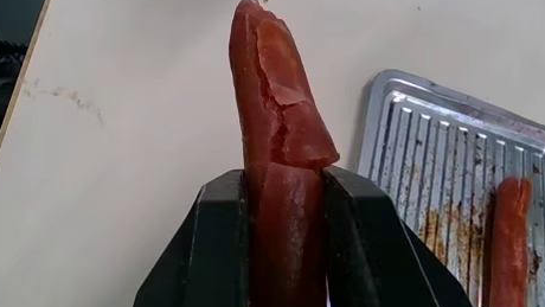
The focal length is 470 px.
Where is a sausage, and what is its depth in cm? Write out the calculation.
Position in the image: (508, 282)
Opposite edges: (490, 262), (527, 263)
Span in the image = sqrt((527 - 490)**2 + (263 - 262)**2) = 37 px
Real span ~ 1.8 cm
Depth = focal length * real span / span in the image = 470 * 1.8 / 37 = 22.9 cm
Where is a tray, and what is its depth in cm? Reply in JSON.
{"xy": [440, 148], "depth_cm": 28.4}
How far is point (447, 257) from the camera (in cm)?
25.1
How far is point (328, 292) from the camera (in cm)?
8.6
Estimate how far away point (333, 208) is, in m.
0.085
